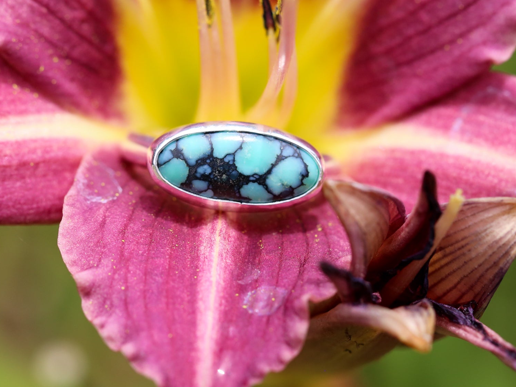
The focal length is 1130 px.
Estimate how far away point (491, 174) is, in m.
0.151
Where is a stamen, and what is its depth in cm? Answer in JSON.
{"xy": [226, 29], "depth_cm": 15.5}
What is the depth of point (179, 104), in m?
0.172
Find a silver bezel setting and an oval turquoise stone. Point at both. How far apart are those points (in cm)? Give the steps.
Silver bezel setting: pixel (230, 128), depth ≈ 13.8 cm
Oval turquoise stone: pixel (238, 167), depth ≈ 13.6 cm
Gap across the image ≈ 0.5 cm
Depth gap = 13.8 - 13.6 = 0.2 cm
Distance = sqrt(gap across the image^2 + depth gap^2) = sqrt(0.5^2 + 0.2^2) = 0.5 cm
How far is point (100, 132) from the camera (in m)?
0.153
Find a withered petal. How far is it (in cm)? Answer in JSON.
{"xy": [363, 335], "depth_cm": 13.2}
